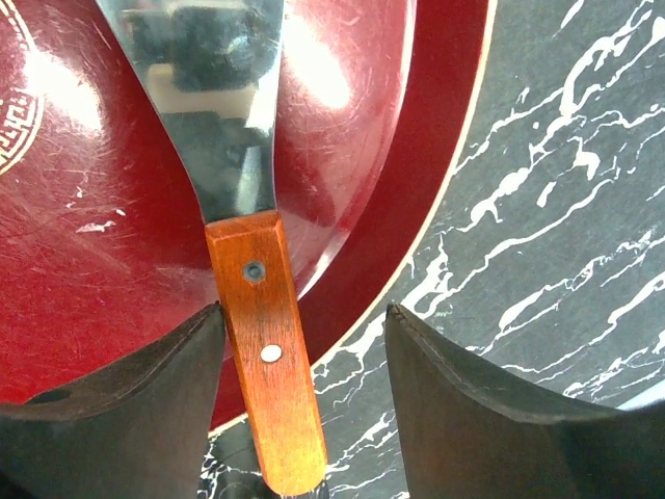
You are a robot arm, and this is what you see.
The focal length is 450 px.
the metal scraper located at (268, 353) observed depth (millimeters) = 146
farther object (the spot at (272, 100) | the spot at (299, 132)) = spot at (299, 132)
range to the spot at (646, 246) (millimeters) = 230
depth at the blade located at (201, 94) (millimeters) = 117
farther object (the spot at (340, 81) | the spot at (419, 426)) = spot at (340, 81)
